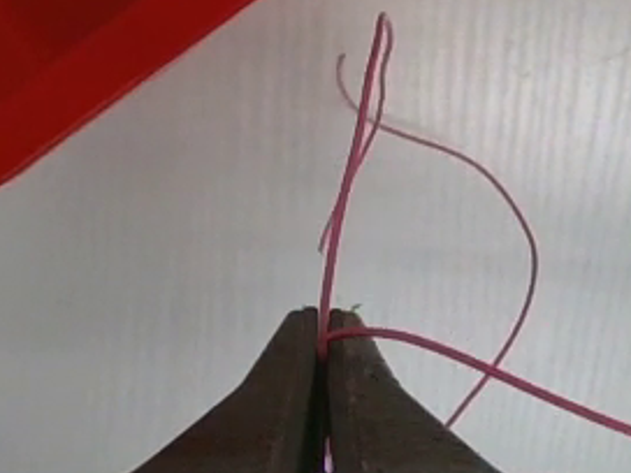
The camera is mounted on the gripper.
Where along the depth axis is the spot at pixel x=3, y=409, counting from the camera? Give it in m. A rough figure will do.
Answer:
0.28 metres
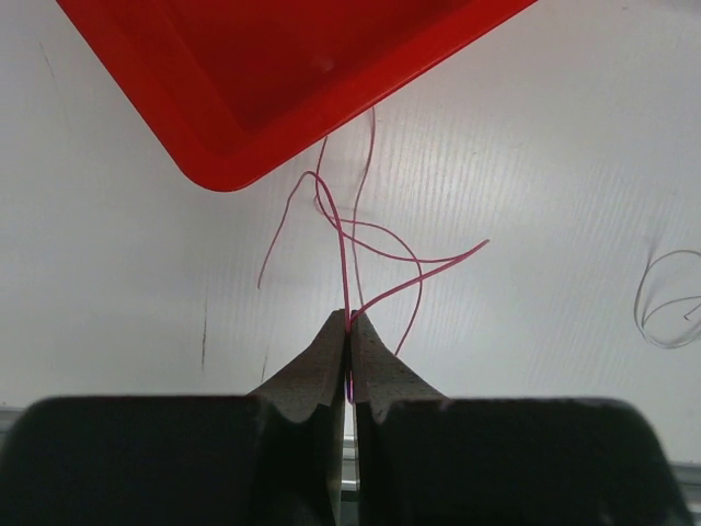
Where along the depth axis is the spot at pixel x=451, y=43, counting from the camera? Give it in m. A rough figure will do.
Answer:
0.17 metres
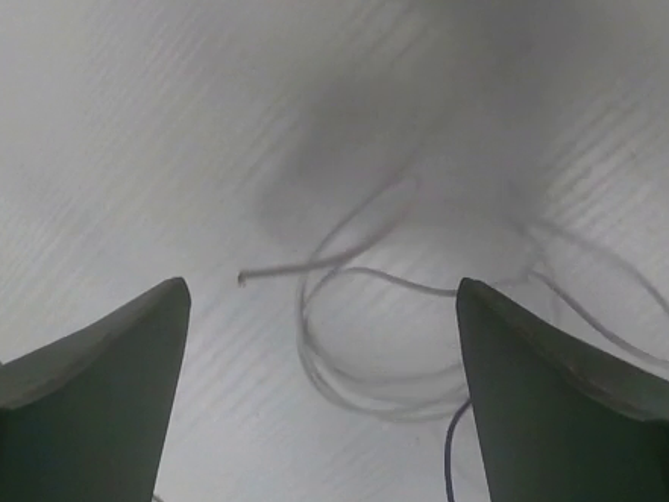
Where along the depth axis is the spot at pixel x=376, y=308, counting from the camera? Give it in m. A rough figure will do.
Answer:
0.19 metres
